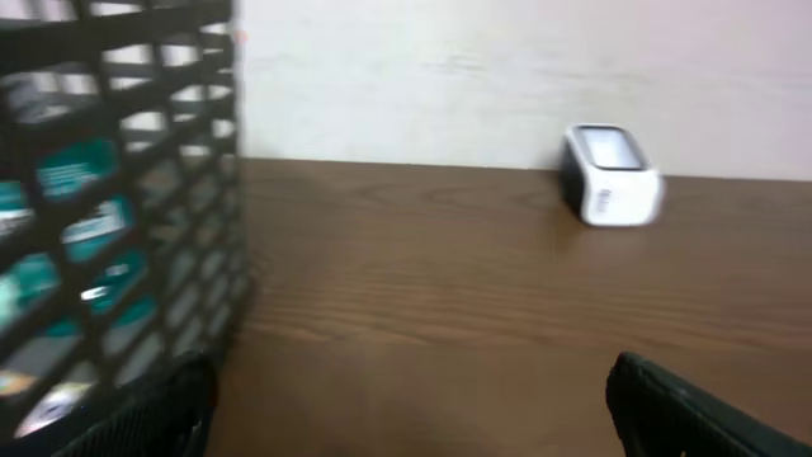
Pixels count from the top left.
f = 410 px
The scanner at pixel (612, 175) right of the gripper? Don't guess: give 'NOT_FOUND' if it isn't shown. Answer: yep
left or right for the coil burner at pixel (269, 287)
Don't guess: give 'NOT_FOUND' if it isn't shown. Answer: NOT_FOUND
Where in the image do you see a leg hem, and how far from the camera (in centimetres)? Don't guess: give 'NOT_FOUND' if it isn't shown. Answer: NOT_FOUND
